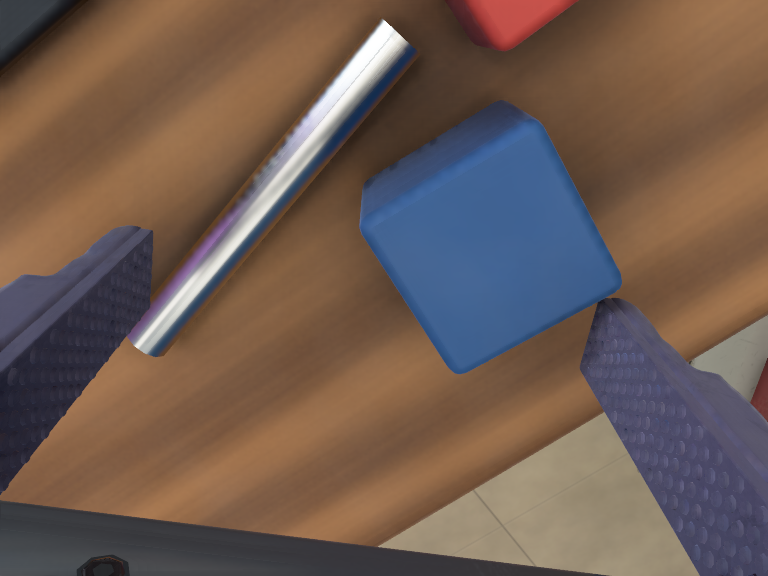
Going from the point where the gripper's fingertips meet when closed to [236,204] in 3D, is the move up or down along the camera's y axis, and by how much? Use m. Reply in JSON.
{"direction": "up", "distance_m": 0.030}

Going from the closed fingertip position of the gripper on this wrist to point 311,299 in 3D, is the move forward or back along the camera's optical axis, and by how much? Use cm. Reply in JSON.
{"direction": "forward", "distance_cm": 3.9}

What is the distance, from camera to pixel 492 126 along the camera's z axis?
0.192 metres

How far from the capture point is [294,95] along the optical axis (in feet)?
0.731

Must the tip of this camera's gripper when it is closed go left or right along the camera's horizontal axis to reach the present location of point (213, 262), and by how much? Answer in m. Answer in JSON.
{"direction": "left", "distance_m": 0.051}

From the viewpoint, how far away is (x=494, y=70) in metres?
0.221

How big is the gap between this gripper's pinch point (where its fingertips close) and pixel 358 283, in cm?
3.8

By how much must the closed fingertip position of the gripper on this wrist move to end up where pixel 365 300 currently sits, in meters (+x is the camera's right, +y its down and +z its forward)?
(-0.004, 0.000, 0.039)

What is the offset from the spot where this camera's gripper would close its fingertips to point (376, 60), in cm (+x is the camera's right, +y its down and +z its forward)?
(0.1, -6.9, -0.4)

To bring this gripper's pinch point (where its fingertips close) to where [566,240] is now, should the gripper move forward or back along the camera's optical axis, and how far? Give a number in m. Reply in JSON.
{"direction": "back", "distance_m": 0.022}

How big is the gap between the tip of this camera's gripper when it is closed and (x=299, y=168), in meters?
0.047

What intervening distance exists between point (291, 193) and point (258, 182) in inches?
0.41

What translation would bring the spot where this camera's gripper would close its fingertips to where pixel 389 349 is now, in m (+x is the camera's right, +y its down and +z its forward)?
(0.005, 0.018, 0.046)

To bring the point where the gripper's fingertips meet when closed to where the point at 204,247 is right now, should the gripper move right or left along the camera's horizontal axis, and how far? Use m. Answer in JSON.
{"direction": "left", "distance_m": 0.054}

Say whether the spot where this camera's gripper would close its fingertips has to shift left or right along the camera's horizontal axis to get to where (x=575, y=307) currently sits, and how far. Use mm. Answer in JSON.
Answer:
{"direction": "right", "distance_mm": 54}

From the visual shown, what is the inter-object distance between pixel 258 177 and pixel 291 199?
0.040ft

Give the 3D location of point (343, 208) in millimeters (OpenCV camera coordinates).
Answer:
(-13, -26, 236)

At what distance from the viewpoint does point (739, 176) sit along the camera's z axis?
233 mm

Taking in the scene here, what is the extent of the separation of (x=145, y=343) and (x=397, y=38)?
12.6 cm

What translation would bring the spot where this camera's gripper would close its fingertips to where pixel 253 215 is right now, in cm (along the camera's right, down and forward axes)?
(-3.8, -2.6, 1.2)
